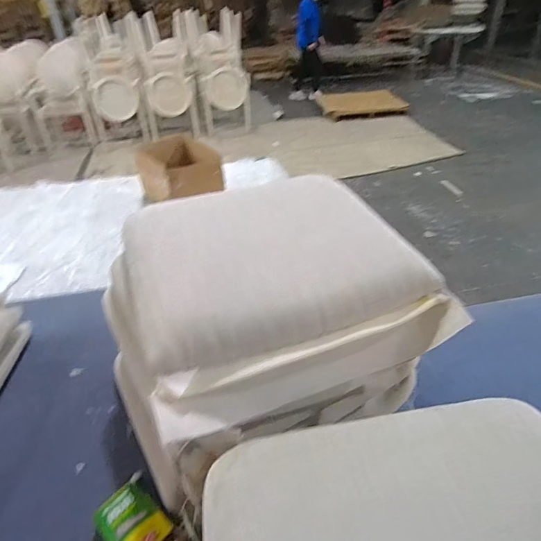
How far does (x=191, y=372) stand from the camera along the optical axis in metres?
0.478

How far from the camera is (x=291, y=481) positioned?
42.5 cm

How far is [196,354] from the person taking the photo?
48.3 cm

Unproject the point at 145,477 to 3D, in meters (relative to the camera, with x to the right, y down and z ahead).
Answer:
(-0.214, 0.354, 0.661)

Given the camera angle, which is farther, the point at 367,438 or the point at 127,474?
the point at 127,474

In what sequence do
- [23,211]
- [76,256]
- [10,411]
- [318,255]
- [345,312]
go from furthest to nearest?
1. [23,211]
2. [76,256]
3. [10,411]
4. [318,255]
5. [345,312]

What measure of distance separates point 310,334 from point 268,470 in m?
0.173

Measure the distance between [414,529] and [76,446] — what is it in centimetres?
62.0

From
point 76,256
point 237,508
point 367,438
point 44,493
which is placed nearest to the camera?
point 237,508

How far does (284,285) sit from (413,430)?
246 millimetres

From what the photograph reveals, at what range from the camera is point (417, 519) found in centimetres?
39.6

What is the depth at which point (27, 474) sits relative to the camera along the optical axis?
69.5 cm

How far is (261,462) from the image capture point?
0.440 meters

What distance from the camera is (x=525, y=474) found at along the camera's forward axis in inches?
16.92

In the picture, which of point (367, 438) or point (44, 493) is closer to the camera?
point (367, 438)

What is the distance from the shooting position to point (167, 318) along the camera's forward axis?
0.493m

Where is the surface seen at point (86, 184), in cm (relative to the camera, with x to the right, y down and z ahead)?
(-99.5, -46.3, 208.8)

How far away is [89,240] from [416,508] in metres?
1.622

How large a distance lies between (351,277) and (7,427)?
0.733 meters

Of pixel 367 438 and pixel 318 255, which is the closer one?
pixel 367 438

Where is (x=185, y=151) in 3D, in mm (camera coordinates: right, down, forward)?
(-424, -594, 1930)

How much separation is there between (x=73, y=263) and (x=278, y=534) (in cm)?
142.8

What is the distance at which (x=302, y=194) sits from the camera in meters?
0.689
